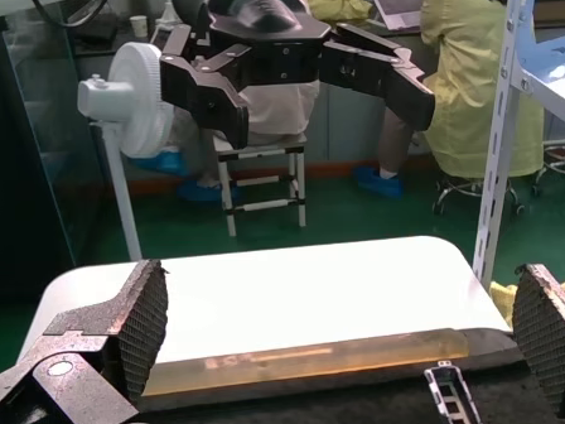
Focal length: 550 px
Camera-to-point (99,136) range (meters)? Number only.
2.53
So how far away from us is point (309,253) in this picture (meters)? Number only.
0.78
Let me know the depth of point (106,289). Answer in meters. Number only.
0.74
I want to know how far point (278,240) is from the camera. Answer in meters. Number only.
2.32
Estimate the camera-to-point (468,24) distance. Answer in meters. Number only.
2.08
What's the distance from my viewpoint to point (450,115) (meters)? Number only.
2.11
